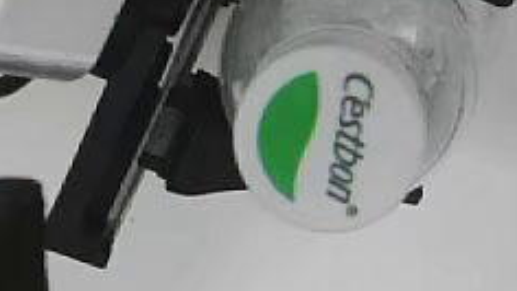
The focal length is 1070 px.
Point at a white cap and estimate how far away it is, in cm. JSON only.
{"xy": [327, 123], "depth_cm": 17.1}
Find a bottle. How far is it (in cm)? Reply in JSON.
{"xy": [347, 47], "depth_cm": 17.4}
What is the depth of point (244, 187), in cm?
27.2
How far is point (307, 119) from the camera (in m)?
0.171
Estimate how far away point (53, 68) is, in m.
0.198
